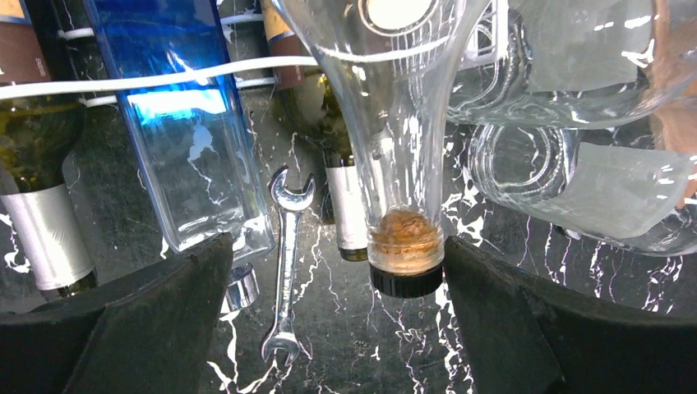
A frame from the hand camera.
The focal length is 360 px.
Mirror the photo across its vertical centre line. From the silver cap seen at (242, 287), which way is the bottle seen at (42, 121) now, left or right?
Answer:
right
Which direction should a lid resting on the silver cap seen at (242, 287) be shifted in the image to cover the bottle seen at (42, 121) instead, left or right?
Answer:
left
